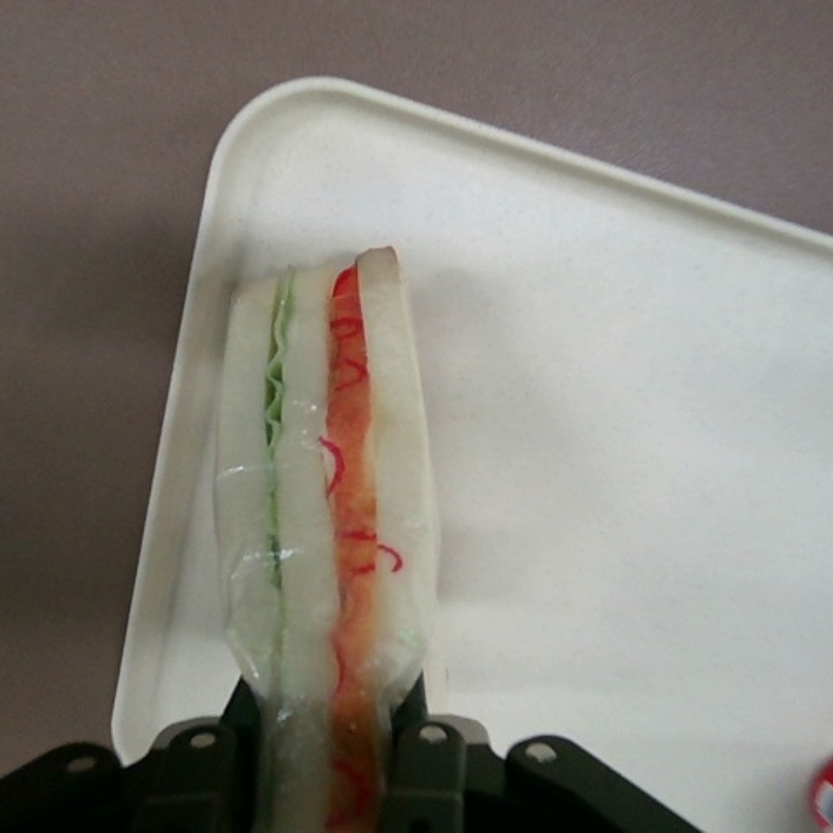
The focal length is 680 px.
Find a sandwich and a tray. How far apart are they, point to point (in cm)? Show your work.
Sandwich: at (325, 504), depth ≈ 14.0 cm
Tray: at (646, 400), depth ≈ 21.9 cm
Gap across the image ≈ 9.6 cm
Depth gap = 21.9 - 14.0 = 7.9 cm
Straight-line distance = √(gap across the image² + depth gap²) = √(9.6² + 7.9²) = 12.4 cm
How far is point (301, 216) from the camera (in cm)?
20.4
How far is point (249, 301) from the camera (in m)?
0.18
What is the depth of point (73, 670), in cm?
25.5
